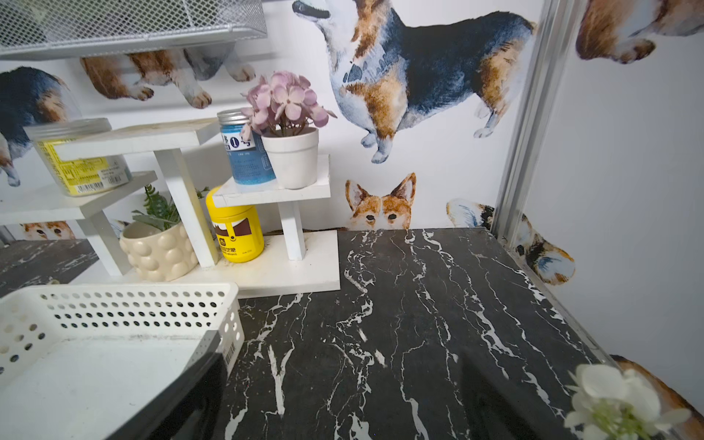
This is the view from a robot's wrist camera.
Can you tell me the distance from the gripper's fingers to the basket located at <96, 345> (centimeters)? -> The basket located at <96, 345> sits 41.4 centimeters from the gripper's fingertips.
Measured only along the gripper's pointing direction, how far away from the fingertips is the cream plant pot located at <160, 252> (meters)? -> The cream plant pot located at <160, 252> lies ahead of the gripper tips, along the gripper axis, by 0.258 meters.
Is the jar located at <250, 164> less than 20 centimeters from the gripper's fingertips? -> No.
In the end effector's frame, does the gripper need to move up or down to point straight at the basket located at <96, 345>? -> In the gripper's frame, the vertical direction toward the basket located at <96, 345> is down.
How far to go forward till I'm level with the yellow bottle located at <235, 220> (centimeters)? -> Looking down the gripper's axis, the fingertips are behind the yellow bottle located at <235, 220> by 29.1 centimeters.
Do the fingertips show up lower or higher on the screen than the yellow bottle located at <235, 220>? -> In the image, the fingertips appear lower than the yellow bottle located at <235, 220>.
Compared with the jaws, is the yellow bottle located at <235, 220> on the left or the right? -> To grasp the yellow bottle located at <235, 220>, the jaws have to slide left.
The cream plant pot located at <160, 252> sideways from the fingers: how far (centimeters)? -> Relative to the jaws, the side-to-side position of the cream plant pot located at <160, 252> is 28.4 centimeters to the left.
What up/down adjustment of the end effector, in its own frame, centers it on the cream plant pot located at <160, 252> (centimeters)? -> For the arm to point straight at the cream plant pot located at <160, 252>, its up/down shift in the end effector's frame is 12.1 centimeters down.
